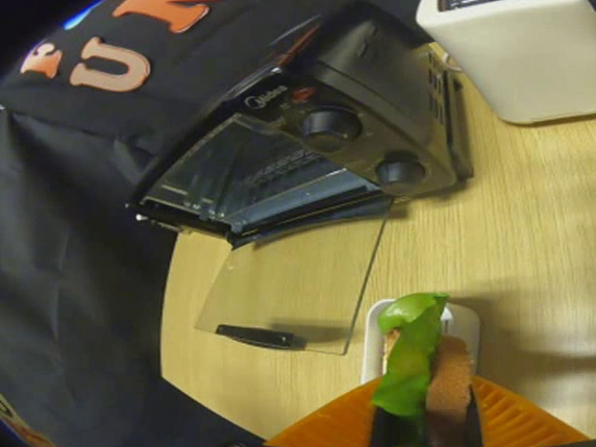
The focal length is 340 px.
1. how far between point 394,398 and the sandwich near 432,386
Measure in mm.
Roughly 16 mm
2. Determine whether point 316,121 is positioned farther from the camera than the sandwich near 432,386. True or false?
True
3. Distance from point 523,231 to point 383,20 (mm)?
Roughly 240 mm
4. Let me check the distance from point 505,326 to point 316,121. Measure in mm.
Roughly 210 mm
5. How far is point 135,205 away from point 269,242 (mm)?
Roughly 201 mm
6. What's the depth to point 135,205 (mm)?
Roughly 416 mm
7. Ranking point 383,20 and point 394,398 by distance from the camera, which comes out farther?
Point 383,20
